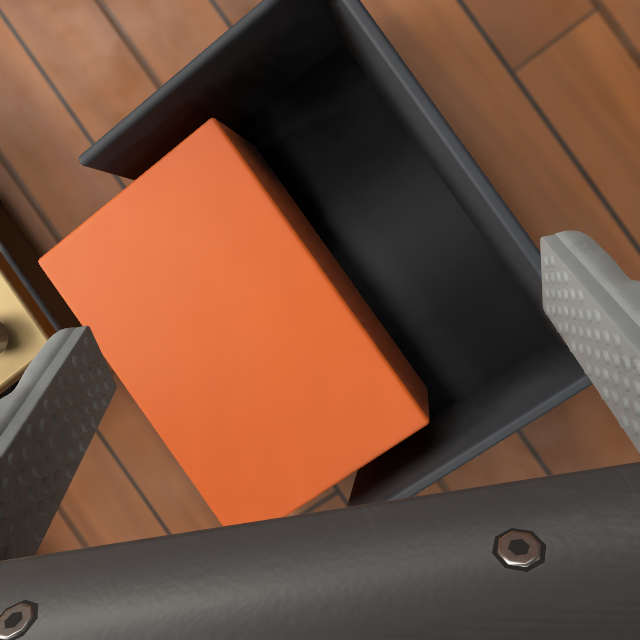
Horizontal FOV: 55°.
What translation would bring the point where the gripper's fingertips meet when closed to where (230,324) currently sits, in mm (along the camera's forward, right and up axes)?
(111, -37, -3)

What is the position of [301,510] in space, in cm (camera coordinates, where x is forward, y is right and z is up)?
(34.6, -1.0, -10.8)

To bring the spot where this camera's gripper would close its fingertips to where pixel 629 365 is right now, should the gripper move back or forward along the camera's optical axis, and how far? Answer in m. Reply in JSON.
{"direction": "back", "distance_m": 0.050}

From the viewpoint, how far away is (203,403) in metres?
0.269

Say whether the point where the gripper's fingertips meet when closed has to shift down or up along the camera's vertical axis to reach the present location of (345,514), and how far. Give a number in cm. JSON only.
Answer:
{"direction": "down", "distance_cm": 2.1}

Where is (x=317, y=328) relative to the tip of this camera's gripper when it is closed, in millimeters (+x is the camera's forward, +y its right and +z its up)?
(105, 0, -4)

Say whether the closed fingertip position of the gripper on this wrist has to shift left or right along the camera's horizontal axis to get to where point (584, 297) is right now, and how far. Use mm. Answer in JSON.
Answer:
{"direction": "right", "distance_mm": 53}

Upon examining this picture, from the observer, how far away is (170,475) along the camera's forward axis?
14.03 inches

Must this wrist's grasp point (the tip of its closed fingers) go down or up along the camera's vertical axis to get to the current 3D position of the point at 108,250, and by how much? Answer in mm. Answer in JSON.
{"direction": "up", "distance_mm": 30}

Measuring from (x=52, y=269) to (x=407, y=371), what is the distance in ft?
0.555

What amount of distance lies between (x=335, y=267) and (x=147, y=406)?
10.9 centimetres

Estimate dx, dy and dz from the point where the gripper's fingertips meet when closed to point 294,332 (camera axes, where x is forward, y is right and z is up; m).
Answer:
(0.107, -0.009, -0.006)

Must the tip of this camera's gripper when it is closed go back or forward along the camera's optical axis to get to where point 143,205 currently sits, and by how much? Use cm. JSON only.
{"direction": "forward", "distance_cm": 11.2}

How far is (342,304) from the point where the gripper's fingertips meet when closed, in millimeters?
103

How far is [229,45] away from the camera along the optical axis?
0.245 metres

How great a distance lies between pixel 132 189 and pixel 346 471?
15.3 centimetres

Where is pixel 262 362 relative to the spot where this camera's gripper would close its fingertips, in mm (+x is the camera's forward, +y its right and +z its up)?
(110, -23, -19)

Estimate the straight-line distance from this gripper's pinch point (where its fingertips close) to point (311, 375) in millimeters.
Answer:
110

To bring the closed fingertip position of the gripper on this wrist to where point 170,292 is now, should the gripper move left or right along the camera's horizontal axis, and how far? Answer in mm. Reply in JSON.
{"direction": "left", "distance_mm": 64}

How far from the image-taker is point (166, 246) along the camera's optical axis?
265 millimetres
